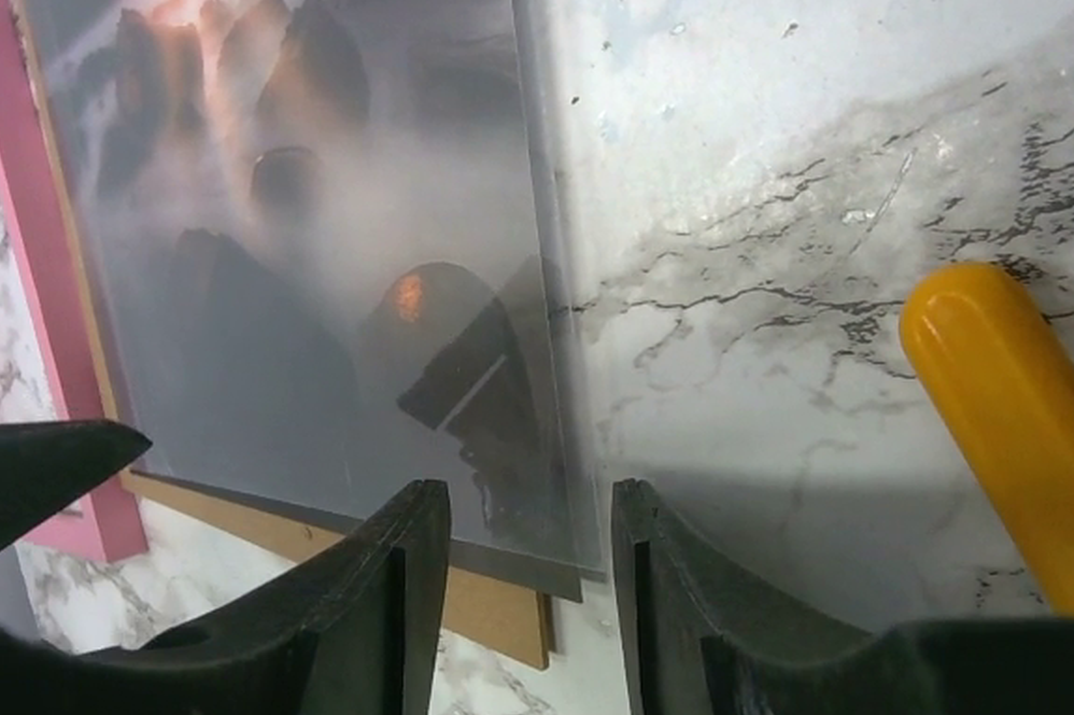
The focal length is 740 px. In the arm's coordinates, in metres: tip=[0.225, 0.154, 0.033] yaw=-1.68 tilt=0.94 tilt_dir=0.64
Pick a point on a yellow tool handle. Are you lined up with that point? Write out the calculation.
Yellow tool handle: pixel (1069, 490)
Where the gripper would land if it went straight down: (594, 472)
Gap right in the picture ~ 0.089 m
Gap up in the picture ~ 0.021 m (measured parallel to the ground, though from here the point appears below the landing spot)
Picture right, in the arm's axes = (cos(yaw), sin(yaw)) = (cos(-1.68), sin(-1.68)) = (-0.109, -0.994)
Picture up, in the arm's axes = (-sin(yaw), cos(yaw)) = (0.994, -0.109)
Move = gap right * picture right + gap up * picture up = 0.089 * (-0.109, -0.994) + 0.021 * (0.994, -0.109) = (0.011, -0.091) m
Goal = tip + move = (0.225, 0.154) + (0.011, -0.091) = (0.236, 0.063) m
Length of the move = sqrt(0.011**2 + (-0.091)**2) = 0.092 m
Lined up (within 0.02 m)? 0.092 >= 0.02, so no
